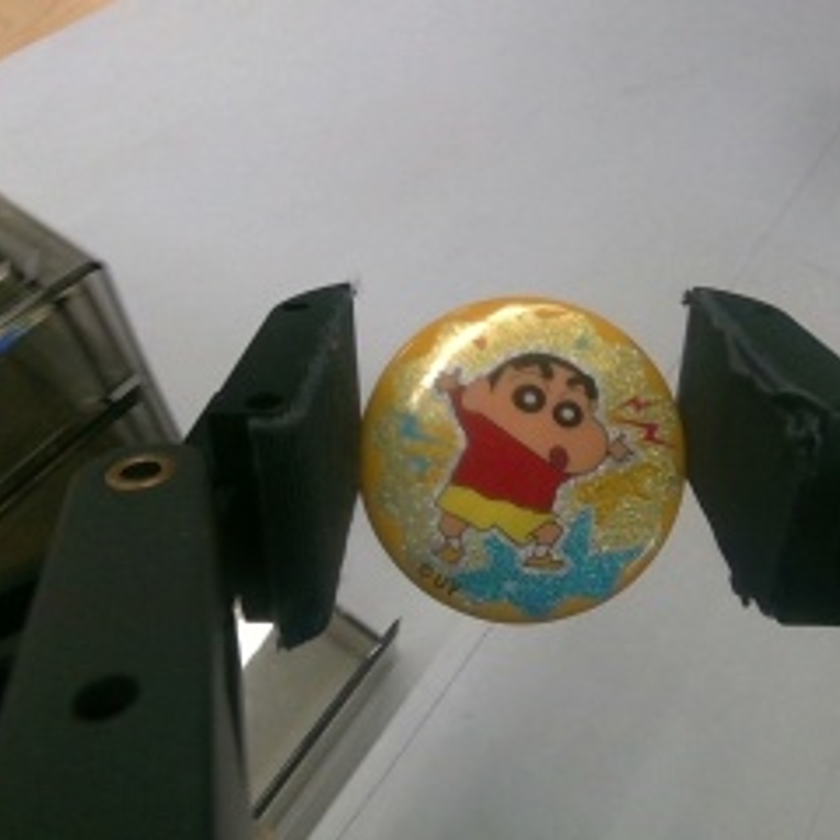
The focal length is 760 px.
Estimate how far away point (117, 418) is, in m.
0.16
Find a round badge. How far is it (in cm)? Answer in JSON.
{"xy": [523, 442], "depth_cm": 9.0}
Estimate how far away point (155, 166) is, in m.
0.29
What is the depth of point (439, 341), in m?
0.09
